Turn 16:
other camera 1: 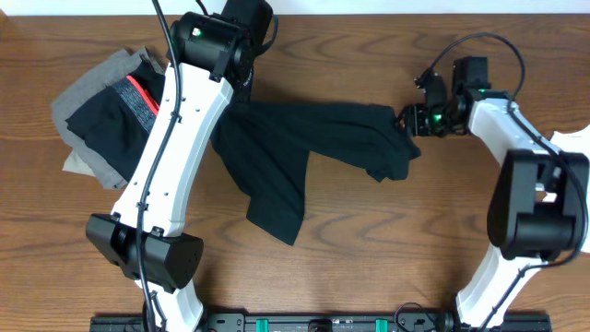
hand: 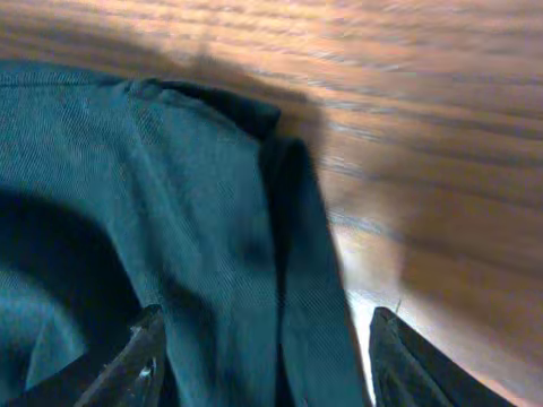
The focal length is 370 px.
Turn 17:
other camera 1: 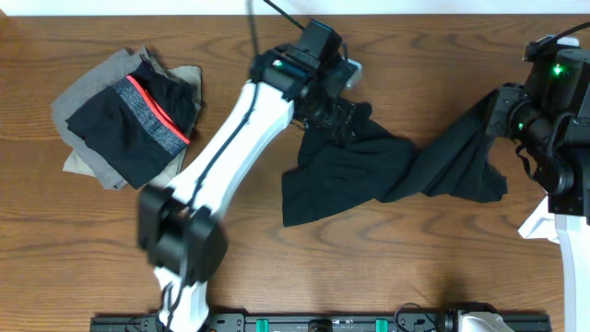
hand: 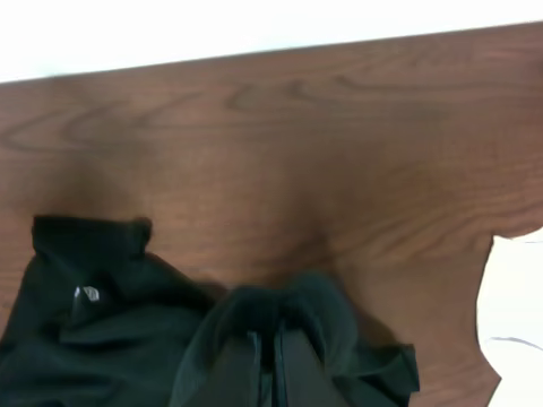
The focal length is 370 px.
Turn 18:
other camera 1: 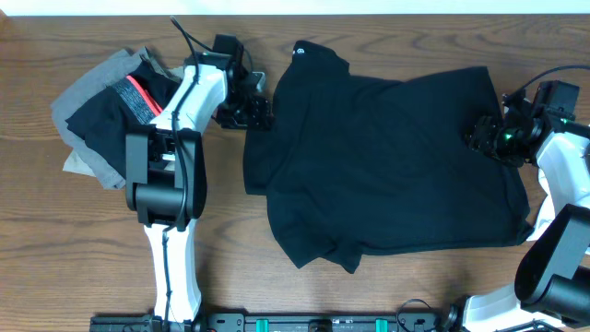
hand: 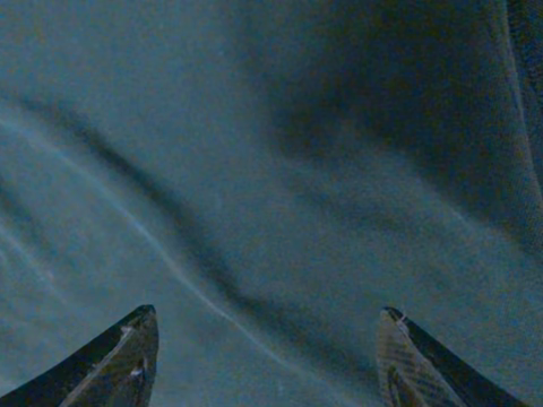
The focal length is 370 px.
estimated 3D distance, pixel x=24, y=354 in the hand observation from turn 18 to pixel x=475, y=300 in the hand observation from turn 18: 27.4 cm
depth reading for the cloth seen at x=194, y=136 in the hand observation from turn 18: 18.4 cm
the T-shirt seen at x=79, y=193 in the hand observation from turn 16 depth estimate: 15.9 cm
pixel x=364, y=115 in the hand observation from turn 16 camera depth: 11.4 cm
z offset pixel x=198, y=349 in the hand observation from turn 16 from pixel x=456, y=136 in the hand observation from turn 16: 3.1 cm
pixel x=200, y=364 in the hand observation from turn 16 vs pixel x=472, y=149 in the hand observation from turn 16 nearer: pixel x=472, y=149 in the hand observation from turn 16
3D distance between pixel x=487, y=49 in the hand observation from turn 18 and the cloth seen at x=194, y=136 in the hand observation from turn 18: 13.1 cm
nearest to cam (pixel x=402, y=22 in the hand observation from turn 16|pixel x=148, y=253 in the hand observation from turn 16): pixel x=402, y=22 in the hand observation from turn 16
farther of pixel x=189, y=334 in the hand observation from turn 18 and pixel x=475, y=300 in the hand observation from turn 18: pixel x=189, y=334 in the hand observation from turn 18
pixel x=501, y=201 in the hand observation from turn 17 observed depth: 46.9 cm
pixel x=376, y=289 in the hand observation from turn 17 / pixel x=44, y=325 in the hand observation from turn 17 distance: 36.0 cm
